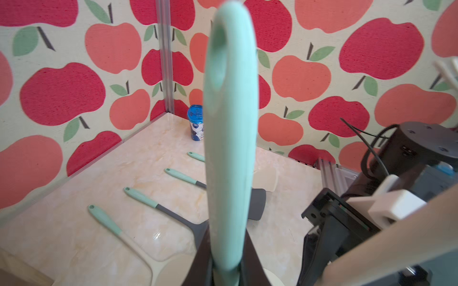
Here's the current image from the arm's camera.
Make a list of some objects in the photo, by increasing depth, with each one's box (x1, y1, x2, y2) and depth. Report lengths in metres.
dark gray spatula: [124, 187, 209, 249], 0.384 m
blue plastic cup: [187, 104, 204, 141], 0.592 m

